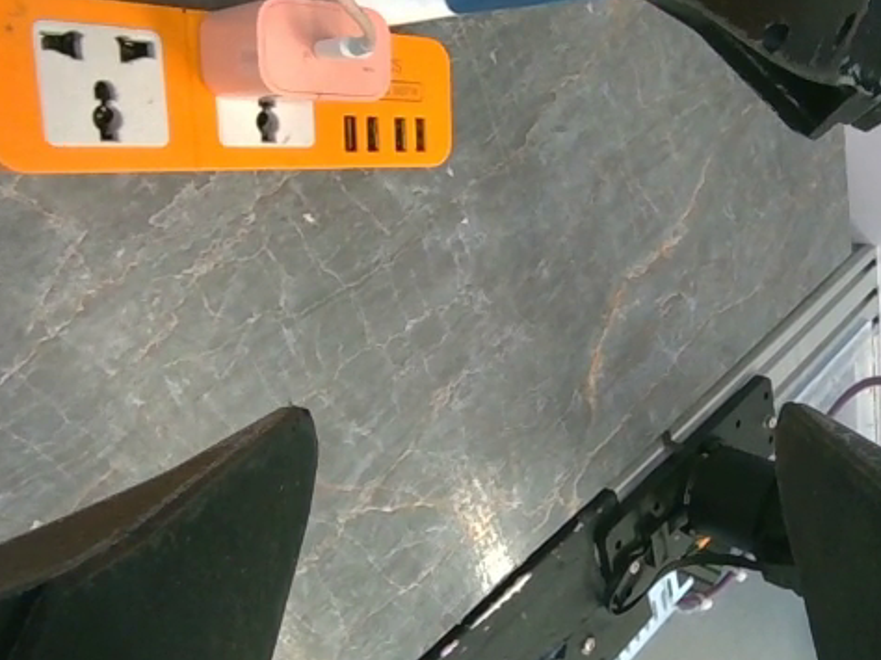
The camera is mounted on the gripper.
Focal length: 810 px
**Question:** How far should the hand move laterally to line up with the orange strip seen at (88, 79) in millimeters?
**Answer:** left 128 millimeters

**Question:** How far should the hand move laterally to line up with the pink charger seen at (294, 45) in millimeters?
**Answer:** left 69 millimeters

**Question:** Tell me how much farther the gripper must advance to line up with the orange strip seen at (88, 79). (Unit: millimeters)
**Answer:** 117 millimeters

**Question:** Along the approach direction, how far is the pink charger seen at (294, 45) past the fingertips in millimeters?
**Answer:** 122 millimeters

